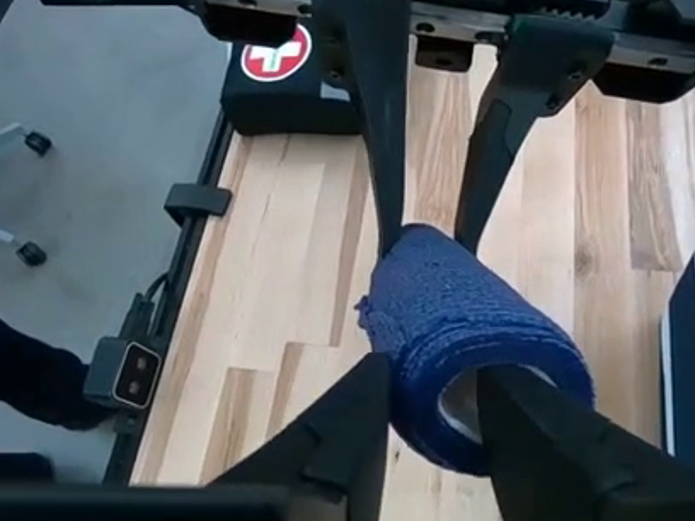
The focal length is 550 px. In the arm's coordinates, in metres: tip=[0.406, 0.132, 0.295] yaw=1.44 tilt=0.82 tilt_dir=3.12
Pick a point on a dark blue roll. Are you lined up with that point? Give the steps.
Dark blue roll: pixel (452, 322)
Where the gripper would land if lowered straight down: (435, 373)
Gap right in the image ~ 0.004 m
Gap up in the image ~ 0.006 m
Image right, in the arm's axes = (cos(yaw), sin(yaw)) = (cos(1.44), sin(1.44)) = (0.130, 0.991)
Image up, in the arm's axes = (-sin(yaw), cos(yaw)) = (-0.991, 0.130)
Move = gap right * image right + gap up * image up = 0.004 * (0.130, 0.991) + 0.006 * (-0.991, 0.130) = (-0.005, 0.005) m
New position = tip + move = (0.406, 0.132) + (-0.005, 0.005) = (0.401, 0.137) m
Length of the move = sqrt((-0.005)**2 + 0.005**2) = 0.007 m
Lined up (within 0.02 m)? 0.007 < 0.02, so yes
